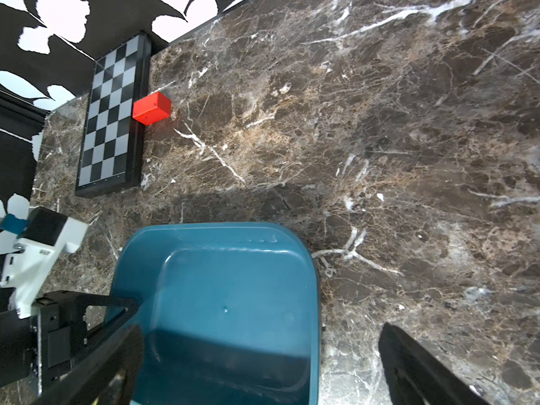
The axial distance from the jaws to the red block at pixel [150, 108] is 344 mm.
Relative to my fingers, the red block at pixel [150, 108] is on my left.
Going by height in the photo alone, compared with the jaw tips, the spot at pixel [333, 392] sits lower.
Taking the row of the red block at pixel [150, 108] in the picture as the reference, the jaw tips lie below it.
